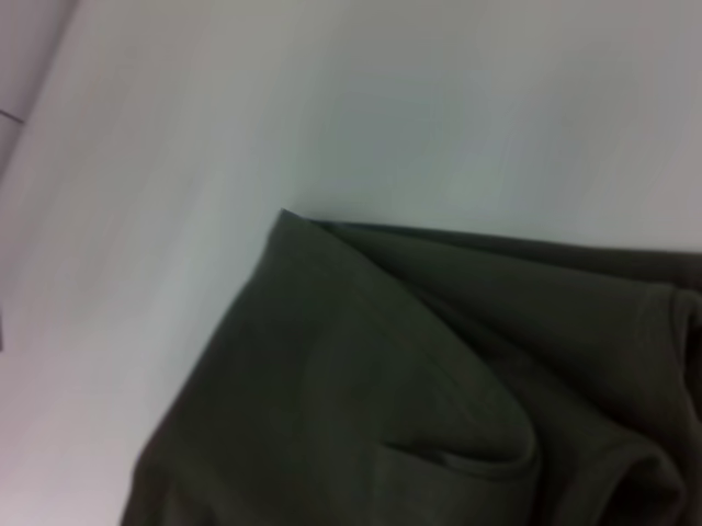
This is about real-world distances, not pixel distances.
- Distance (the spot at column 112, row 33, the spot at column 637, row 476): 59.2 cm
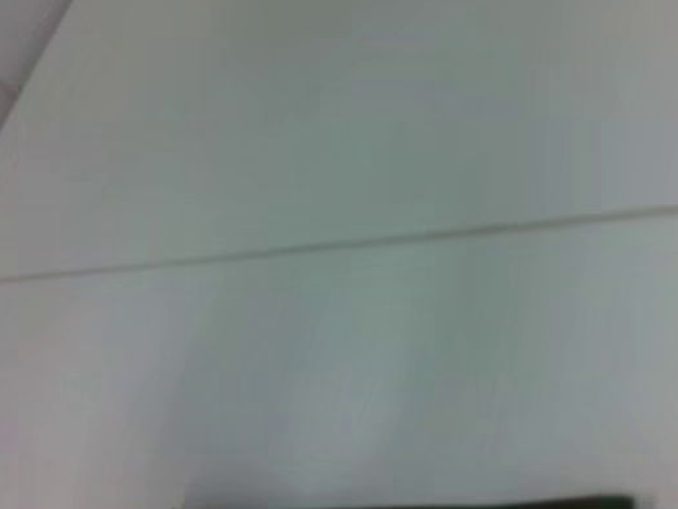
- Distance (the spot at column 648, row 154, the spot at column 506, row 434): 15.5 cm
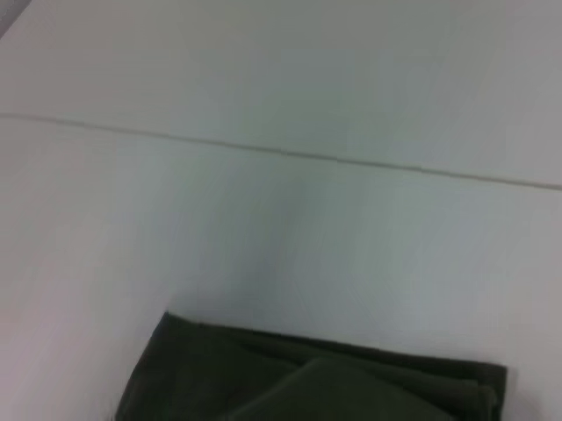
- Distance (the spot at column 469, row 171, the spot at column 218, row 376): 22.8 cm
